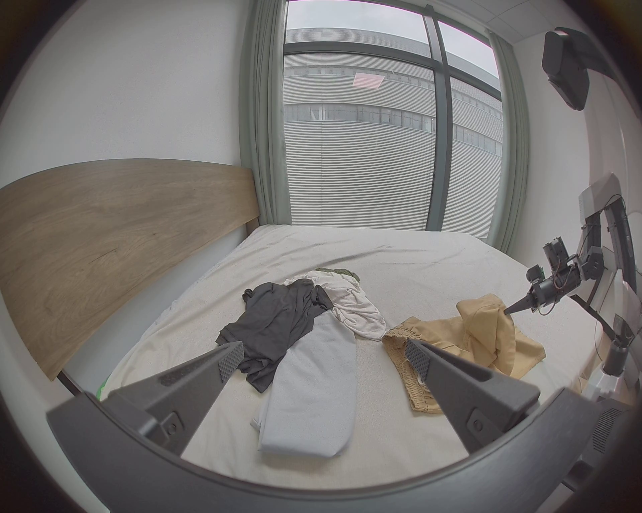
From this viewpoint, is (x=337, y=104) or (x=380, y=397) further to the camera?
(x=337, y=104)

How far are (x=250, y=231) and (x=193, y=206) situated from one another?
0.780 metres

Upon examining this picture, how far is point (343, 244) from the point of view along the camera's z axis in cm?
100.7

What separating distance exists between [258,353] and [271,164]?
4.197 feet

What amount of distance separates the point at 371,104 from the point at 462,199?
1.232 m

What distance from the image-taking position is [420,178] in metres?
1.397

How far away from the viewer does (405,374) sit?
296mm

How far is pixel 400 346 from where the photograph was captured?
0.350 m

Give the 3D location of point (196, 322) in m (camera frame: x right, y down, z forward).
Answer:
(-0.356, 0.188, 0.411)

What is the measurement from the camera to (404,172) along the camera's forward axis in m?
1.381

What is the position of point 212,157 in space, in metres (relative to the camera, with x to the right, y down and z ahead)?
(-0.634, -0.583, 0.822)

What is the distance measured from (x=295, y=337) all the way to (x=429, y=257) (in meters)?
0.831

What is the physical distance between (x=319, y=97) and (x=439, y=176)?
1270mm

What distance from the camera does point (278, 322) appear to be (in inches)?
15.69

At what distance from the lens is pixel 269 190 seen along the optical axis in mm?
1295

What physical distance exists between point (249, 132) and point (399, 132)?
1.263 meters

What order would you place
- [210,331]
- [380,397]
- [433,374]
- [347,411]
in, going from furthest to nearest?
1. [210,331]
2. [380,397]
3. [347,411]
4. [433,374]

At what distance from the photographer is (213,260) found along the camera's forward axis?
863 mm

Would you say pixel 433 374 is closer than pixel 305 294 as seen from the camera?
Yes

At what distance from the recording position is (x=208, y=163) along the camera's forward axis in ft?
2.312

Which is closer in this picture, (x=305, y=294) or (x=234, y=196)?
(x=305, y=294)

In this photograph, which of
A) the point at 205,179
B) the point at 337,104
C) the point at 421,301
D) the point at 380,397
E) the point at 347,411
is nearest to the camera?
the point at 347,411

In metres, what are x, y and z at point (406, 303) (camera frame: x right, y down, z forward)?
(0.281, 0.155, 0.524)
